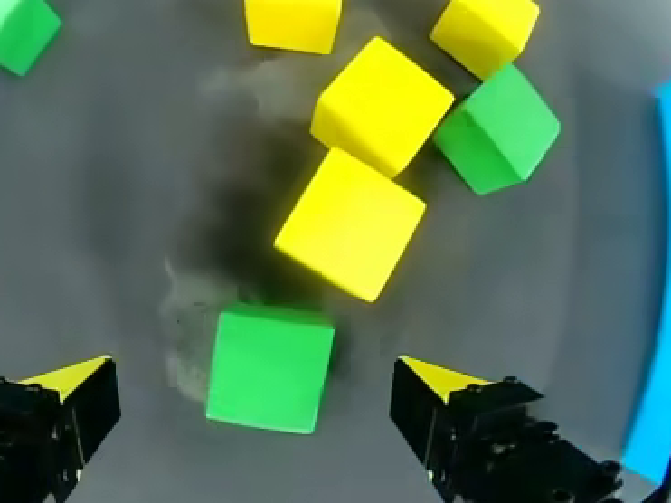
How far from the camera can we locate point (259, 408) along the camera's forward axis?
9.1 cm

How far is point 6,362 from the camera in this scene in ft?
0.34

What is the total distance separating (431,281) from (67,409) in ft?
0.37

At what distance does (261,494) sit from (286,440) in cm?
2.6

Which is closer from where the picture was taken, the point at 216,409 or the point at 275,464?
the point at 216,409

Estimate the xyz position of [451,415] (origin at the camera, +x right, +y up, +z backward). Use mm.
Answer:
(25, -34, -73)

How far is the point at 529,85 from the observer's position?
0.341ft

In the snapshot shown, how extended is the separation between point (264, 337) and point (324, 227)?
0.101 feet

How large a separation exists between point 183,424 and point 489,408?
98 mm

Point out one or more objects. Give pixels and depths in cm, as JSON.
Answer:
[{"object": "green cube", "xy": [270, 370], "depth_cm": 9.2}]

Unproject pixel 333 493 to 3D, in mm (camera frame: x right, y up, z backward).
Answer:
(3, -89, -122)

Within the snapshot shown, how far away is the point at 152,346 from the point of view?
0.371 ft

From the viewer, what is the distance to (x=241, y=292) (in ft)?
0.39

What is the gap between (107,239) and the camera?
112mm

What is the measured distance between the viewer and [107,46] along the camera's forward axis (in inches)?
4.39

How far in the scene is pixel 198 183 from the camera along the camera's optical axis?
11.7cm

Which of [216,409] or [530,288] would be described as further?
[530,288]

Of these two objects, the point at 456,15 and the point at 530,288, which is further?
the point at 530,288
